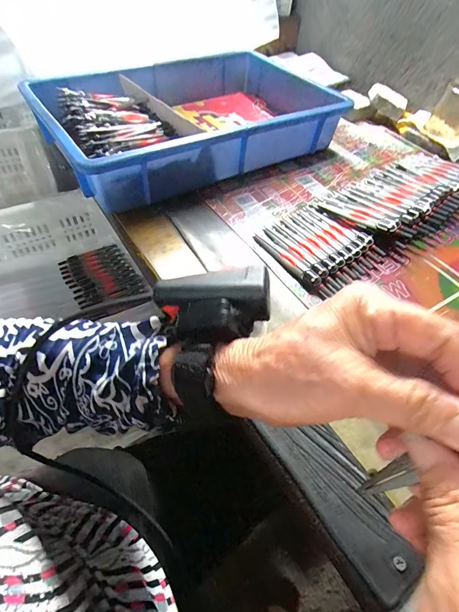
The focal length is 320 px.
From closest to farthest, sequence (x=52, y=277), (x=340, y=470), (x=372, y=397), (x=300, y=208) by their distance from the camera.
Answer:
(x=372, y=397) < (x=340, y=470) < (x=300, y=208) < (x=52, y=277)

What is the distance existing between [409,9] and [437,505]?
2.562 feet

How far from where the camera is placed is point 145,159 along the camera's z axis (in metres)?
0.37

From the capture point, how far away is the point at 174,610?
272 millimetres

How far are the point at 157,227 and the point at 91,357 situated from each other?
0.760 feet

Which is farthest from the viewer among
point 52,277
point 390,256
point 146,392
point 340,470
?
point 52,277

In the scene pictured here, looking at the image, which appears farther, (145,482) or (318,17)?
(318,17)

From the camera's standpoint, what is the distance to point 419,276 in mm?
379

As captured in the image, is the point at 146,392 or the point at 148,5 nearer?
the point at 146,392

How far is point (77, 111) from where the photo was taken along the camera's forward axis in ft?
1.44

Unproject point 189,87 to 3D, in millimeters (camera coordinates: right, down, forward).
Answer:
(-77, -418, 615)

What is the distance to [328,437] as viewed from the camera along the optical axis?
0.25 meters

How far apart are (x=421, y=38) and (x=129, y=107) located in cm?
52.9

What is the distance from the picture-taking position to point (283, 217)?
436 mm

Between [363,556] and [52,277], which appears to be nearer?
[363,556]

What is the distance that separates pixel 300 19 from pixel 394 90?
0.32 meters

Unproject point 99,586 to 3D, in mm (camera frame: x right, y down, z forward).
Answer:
(-97, 208, 239)

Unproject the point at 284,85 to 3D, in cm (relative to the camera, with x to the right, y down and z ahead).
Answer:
(9.7, -38.9, 56.9)

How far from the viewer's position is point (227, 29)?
0.73 meters

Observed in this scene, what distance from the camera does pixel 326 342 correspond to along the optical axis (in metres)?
0.15

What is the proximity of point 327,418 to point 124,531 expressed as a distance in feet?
0.86

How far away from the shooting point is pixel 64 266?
693mm

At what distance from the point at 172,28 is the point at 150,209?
41.9 centimetres
